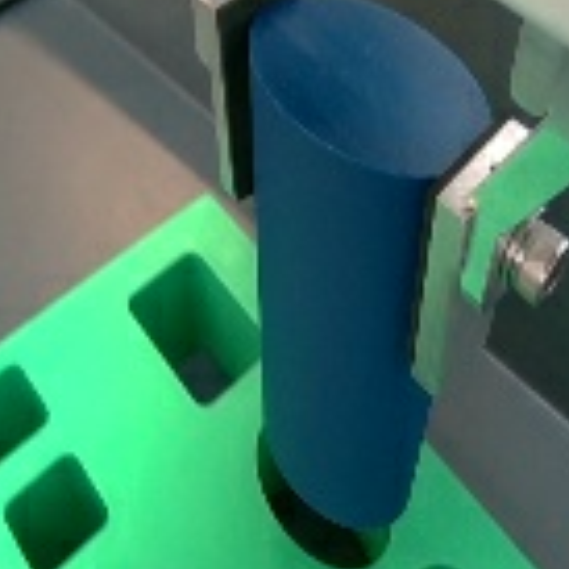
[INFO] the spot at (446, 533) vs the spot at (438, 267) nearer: the spot at (438, 267)
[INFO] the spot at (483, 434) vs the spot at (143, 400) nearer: the spot at (143, 400)
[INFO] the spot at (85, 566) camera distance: 20.6 centimetres
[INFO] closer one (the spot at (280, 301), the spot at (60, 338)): the spot at (280, 301)
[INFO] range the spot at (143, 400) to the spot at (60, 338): 4.0 centimetres
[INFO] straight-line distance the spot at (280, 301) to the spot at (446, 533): 10.2 centimetres
